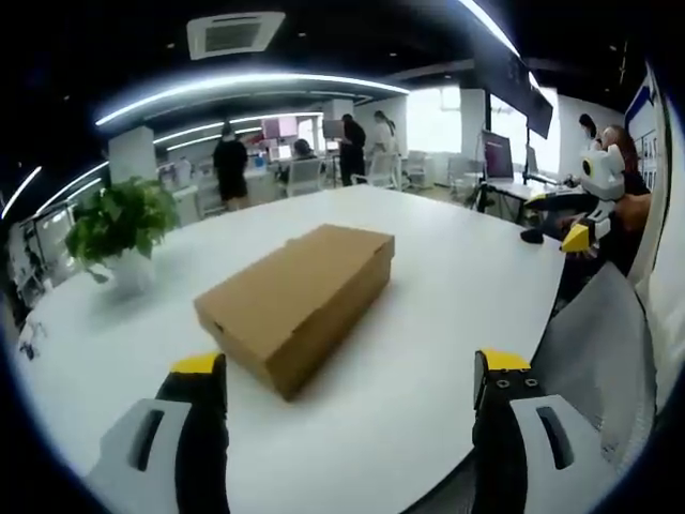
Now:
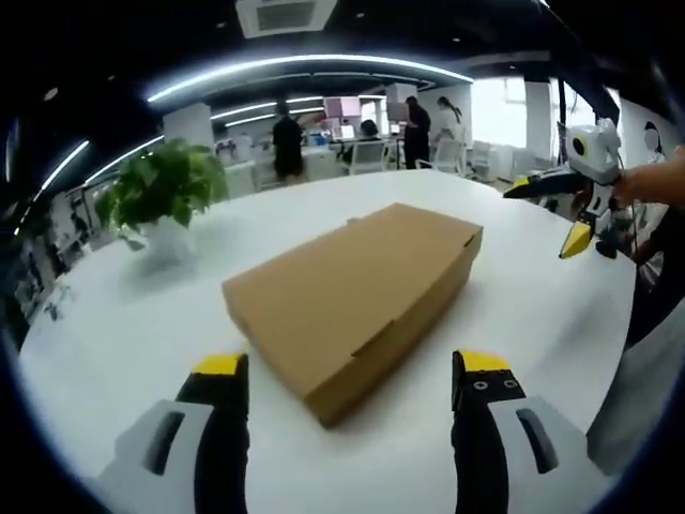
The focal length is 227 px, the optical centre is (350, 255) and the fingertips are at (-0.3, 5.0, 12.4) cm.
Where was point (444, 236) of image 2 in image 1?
[360, 246]
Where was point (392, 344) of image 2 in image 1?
[322, 326]
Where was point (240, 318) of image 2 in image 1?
[212, 323]
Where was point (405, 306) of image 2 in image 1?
[327, 298]
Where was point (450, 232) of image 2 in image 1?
[365, 244]
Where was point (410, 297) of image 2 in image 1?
[331, 292]
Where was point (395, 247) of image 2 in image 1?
[321, 260]
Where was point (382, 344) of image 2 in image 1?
[314, 325]
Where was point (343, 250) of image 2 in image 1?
[282, 265]
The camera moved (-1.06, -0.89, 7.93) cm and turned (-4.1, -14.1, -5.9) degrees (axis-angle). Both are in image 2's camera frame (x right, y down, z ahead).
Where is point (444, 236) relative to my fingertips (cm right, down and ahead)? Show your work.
Match in image 1: (360, 246)
Lens distortion: too large to triangulate
Estimated depth ≈ 25.9 cm
Right of the camera ≈ 11.4 cm
Down from the camera ≈ -2.3 cm
From the fingertips = (right, down, depth) - fingertips = (11.4, -2.3, 25.9) - (-0.3, 5.0, 12.4) = (11.7, -7.3, 13.5) cm
If I closed now, would that point be between the fingertips? no
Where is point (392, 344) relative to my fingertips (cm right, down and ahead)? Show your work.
Match in image 1: (322, 326)
Lens distortion: small
Without the rotation = (322, 326) rotated by (4.1, 14.1, 5.9) degrees = (372, 308)
Disparity in y = 308 - 344 = -36 px
Pixels from centre = 308 - 255 = 53 px
Depth = (focal length · move down - pixels from centre · move ahead) / disparity = (227 · (-0.89) - 53 · 7.93) / (-36) = (-202.03 - 420.29) / (-36) = -622.32 / (-36) = 17.3 cm
Right of the camera ≈ 3.4 cm
Down from the camera ≈ 7.3 cm
From the fingertips = (right, down, depth) - fingertips = (3.4, 7.3, 17.3) - (-0.3, 5.0, 12.4) = (3.7, 2.3, 4.9) cm
If I closed now, would that point be between the fingertips? no
